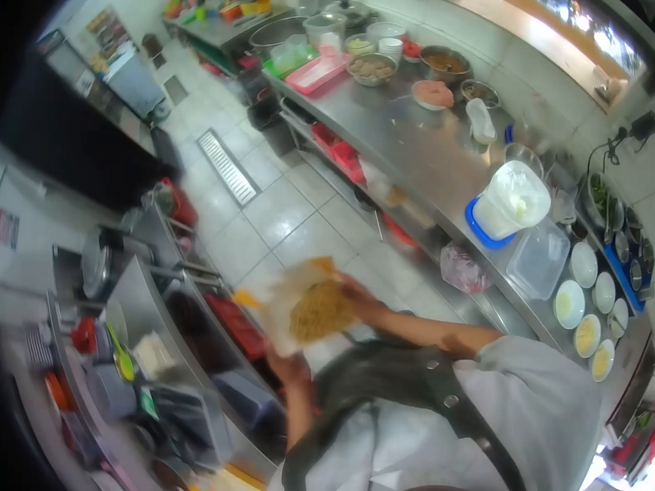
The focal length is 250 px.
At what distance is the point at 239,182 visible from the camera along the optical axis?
1.94m

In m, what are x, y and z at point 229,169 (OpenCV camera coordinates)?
(-0.866, -0.653, 2.009)

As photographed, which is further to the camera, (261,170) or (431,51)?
(261,170)

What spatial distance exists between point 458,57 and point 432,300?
1291mm

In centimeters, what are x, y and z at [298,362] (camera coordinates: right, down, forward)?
(-6.9, 25.5, 51.0)

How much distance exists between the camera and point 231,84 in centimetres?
168.8

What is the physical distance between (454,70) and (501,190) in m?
0.67

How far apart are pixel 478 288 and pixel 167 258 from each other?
1524 millimetres

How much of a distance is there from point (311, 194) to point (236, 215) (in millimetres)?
612

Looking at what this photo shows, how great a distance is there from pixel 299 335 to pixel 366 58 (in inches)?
42.68

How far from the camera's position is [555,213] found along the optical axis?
0.55 metres

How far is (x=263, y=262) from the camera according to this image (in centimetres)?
178.3

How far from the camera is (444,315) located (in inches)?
50.09

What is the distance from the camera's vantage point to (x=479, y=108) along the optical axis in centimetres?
65.7

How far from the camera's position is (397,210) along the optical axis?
3.384 feet

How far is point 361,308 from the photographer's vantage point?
499 mm

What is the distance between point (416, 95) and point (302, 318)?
0.82 meters

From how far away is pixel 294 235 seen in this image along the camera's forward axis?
1746 millimetres

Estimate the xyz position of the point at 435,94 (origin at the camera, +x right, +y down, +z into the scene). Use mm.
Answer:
(366, -545, 719)
